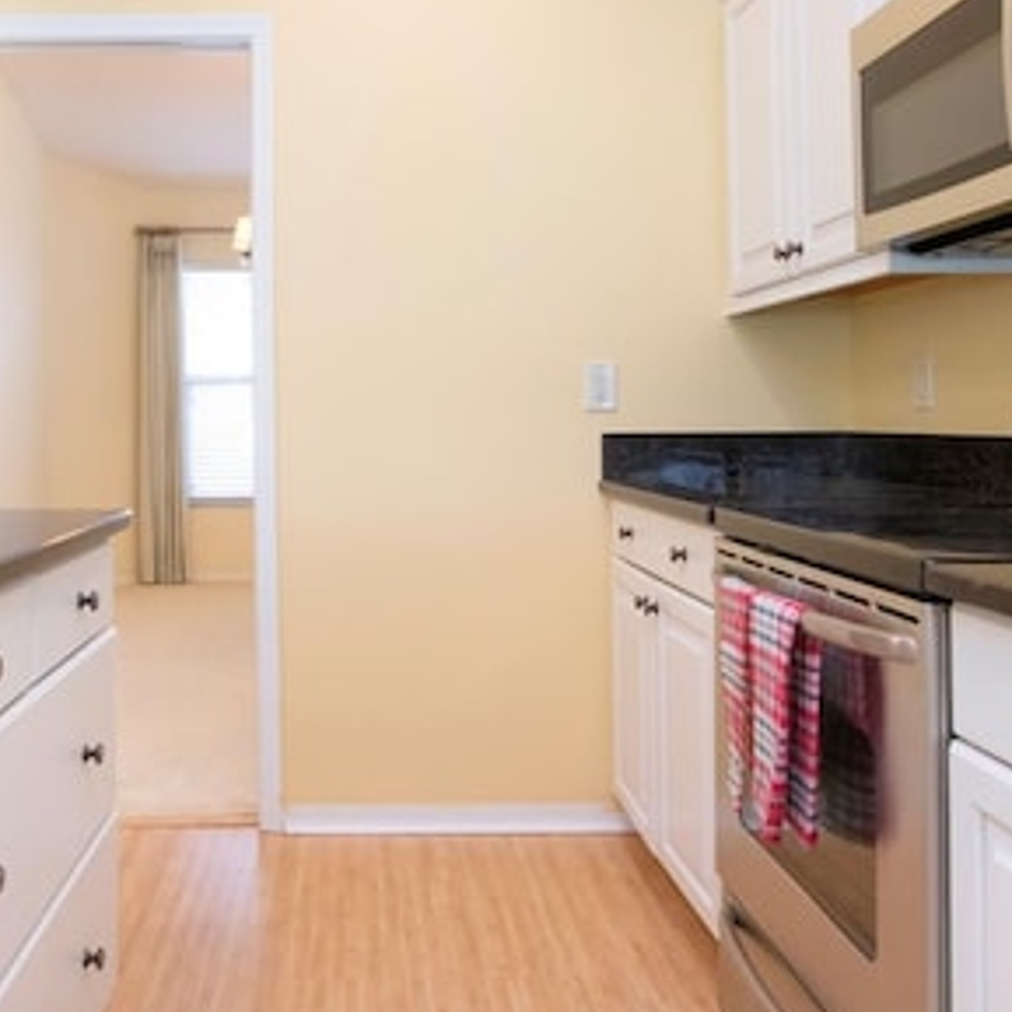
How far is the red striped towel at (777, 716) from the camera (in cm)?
151.0
